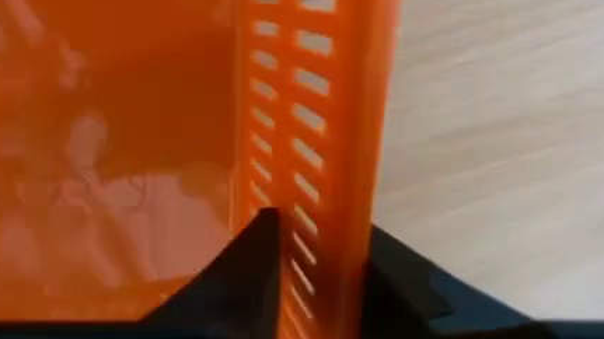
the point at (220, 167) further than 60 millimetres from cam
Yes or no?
yes
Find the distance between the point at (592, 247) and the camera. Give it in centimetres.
Around 19.9 centimetres.
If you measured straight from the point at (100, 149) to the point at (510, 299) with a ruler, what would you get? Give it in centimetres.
I'd say 17.0 centimetres.
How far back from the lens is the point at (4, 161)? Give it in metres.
The point at (4, 161) sits about 0.123 metres away.
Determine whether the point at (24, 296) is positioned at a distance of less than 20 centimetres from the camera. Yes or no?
yes
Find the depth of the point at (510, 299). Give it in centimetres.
Depth: 19.6 centimetres.
